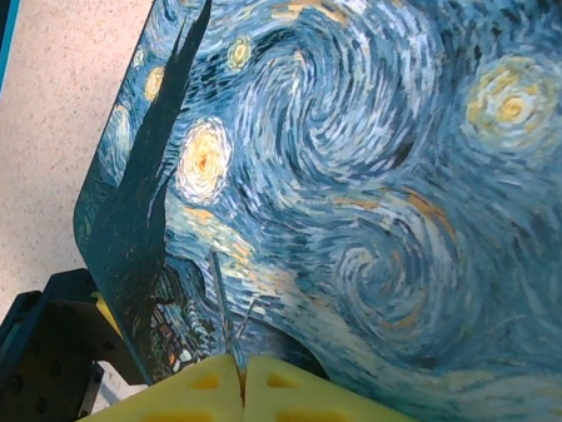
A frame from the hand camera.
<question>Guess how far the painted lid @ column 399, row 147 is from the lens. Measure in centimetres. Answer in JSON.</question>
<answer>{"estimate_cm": 8.8}</answer>
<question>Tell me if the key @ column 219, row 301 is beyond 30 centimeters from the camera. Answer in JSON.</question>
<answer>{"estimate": false}</answer>
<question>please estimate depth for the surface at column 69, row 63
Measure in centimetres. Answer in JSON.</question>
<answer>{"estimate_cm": 40.2}</answer>
